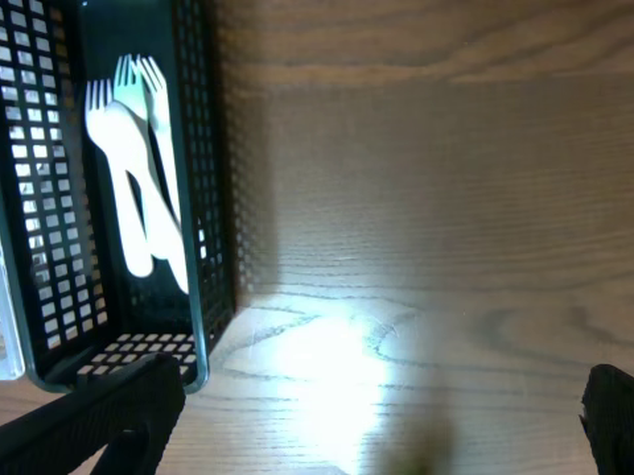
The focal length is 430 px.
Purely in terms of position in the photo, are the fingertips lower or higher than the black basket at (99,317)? lower
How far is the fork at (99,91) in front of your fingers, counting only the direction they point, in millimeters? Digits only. 269
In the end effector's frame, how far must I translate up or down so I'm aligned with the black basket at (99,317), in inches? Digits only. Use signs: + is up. -5.2
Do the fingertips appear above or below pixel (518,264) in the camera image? below
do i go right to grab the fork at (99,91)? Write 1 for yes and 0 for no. 0
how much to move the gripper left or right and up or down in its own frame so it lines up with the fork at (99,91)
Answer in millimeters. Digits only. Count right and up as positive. [-216, 36]
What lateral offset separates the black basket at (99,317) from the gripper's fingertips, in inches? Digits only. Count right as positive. -9.0
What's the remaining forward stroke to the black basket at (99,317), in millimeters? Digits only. 213
